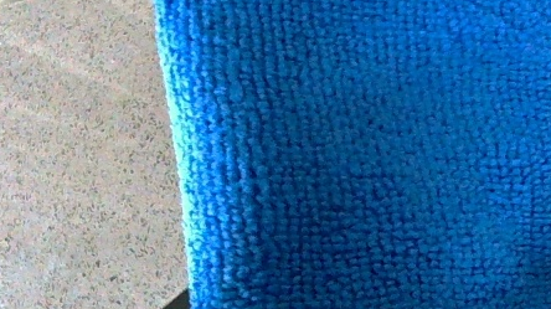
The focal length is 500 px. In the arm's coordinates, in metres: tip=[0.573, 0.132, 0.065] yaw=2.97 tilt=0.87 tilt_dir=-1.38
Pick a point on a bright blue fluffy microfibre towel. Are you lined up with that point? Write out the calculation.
Bright blue fluffy microfibre towel: at (405, 181)
Going straight down, the gripper lands at: (394, 286)
Error right in the image ≈ 0.008 m
Error up in the image ≈ 0.016 m
Image right, in the arm's axes = (cos(yaw), sin(yaw)) = (cos(2.97), sin(2.97)) = (-0.985, 0.171)
Image up, in the arm's axes = (-sin(yaw), cos(yaw)) = (-0.171, -0.985)
Move = error right × image right + error up × image up = 0.008 × (-0.985, 0.171) + 0.016 × (-0.171, -0.985) = (-0.011, -0.014) m
New position = tip + move = (0.573, 0.132) + (-0.011, -0.014) = (0.562, 0.118) m
Distance to move = √((-0.011)² + (-0.014)²) = 0.018 m
Lined up (within 0.02 m)? 0.018 < 0.02, so yes
